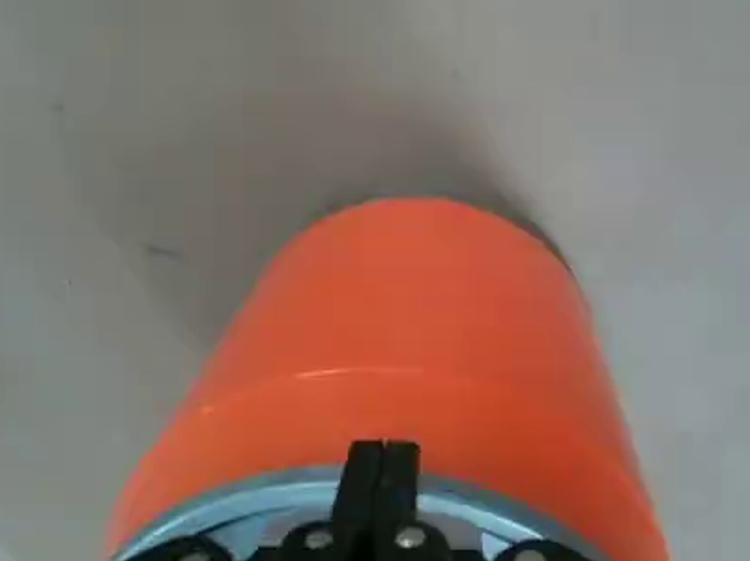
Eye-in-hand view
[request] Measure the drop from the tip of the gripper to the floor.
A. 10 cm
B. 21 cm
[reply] B
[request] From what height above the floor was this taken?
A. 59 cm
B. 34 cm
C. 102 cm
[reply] B
